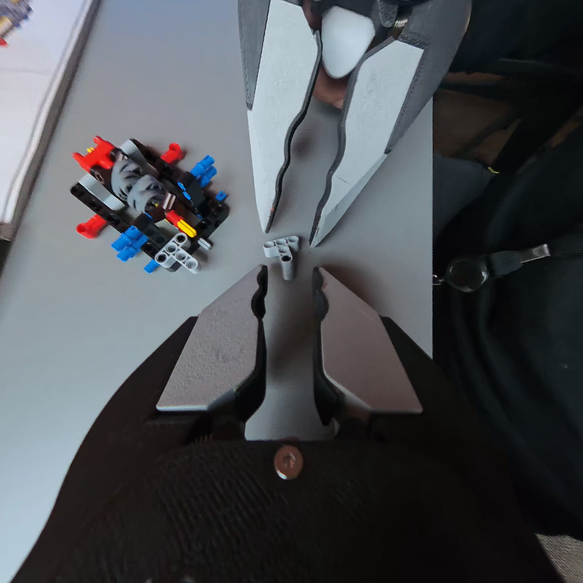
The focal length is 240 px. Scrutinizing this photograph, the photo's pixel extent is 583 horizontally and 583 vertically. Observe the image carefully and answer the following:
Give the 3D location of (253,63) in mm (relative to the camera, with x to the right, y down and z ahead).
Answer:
(-17, -103, 111)

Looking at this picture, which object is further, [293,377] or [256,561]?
[293,377]

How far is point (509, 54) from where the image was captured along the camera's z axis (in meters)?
0.231

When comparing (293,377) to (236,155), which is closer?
(293,377)

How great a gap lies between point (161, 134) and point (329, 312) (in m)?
0.193

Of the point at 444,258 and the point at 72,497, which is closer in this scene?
the point at 72,497

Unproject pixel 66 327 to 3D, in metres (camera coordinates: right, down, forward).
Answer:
(-0.136, 0.022, 0.147)

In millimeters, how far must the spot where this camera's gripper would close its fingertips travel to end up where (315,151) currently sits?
98

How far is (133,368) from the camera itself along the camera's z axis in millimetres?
143

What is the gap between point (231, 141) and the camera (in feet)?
0.608

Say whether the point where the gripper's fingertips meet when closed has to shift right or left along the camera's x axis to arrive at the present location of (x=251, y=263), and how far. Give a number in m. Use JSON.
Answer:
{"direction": "left", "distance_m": 0.026}

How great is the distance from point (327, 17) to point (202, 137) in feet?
0.361

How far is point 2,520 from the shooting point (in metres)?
0.123

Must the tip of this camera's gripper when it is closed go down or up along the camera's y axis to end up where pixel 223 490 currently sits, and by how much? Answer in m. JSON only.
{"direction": "down", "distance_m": 0.052}

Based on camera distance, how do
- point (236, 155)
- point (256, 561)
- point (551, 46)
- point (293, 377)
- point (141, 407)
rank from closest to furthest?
point (256, 561), point (141, 407), point (293, 377), point (236, 155), point (551, 46)

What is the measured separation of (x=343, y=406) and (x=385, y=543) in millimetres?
29

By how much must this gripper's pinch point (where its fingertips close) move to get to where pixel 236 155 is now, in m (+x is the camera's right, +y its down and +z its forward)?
(-0.040, -0.086, 0.030)

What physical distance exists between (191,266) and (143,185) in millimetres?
51

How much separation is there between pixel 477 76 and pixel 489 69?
1.145m

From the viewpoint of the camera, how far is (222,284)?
157 mm

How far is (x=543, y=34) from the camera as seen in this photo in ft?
0.709

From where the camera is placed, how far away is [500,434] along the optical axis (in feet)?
0.615

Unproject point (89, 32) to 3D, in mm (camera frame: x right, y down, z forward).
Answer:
(-173, -222, 210)

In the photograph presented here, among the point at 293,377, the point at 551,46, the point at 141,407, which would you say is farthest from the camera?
the point at 551,46

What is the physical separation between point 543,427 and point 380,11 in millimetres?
248

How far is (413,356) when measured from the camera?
78 millimetres

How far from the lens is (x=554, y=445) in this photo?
156mm
